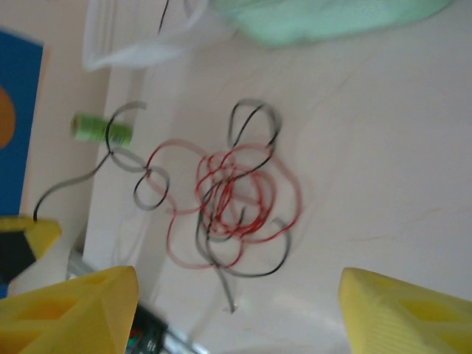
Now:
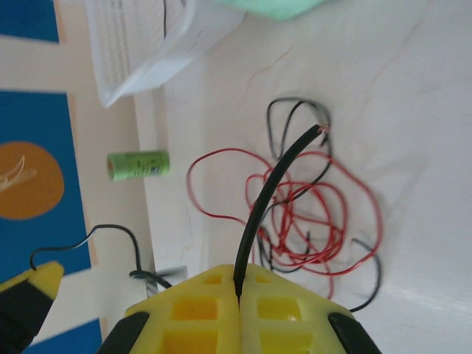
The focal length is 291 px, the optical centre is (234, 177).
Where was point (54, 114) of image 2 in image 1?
[24, 60]
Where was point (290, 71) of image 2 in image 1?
[258, 85]
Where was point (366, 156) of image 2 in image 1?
[296, 158]
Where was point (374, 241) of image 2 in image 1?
[290, 222]
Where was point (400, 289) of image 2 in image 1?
[298, 257]
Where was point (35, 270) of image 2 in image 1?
moved
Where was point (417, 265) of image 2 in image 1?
[313, 239]
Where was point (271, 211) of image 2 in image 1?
[214, 188]
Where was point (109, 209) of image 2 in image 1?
[54, 168]
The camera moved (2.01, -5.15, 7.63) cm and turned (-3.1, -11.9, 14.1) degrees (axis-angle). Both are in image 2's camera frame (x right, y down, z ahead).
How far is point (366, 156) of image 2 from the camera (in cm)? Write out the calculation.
Match in image 1: (296, 158)
Lens distortion: small
Without the rotation = (296, 158) rotated by (3.1, 11.9, -14.1) degrees = (354, 117)
Disparity in y = 117 - 156 = -39 px
Pixels from centre = 117 - 177 = -60 px
Depth = (focal length * move down - pixels from centre * move ahead) / disparity = (291 * (-5.15) - (-60) * 7.63) / (-39) = (-1498.65 - (-457.8)) / (-39) = -1040.85 / (-39) = 26.7 cm
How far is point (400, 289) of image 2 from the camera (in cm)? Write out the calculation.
Match in image 1: (298, 257)
Lens distortion: small
Without the rotation = (298, 257) rotated by (3.1, 11.9, -14.1) degrees = (381, 219)
Disparity in y = 219 - 289 = -70 px
Pixels from centre = 219 - 177 = 42 px
Depth = (focal length * move down - pixels from centre * move ahead) / disparity = (291 * (-5.15) - 42 * 7.63) / (-70) = (-1498.65 - 320.46) / (-70) = -1819.11 / (-70) = 26.0 cm
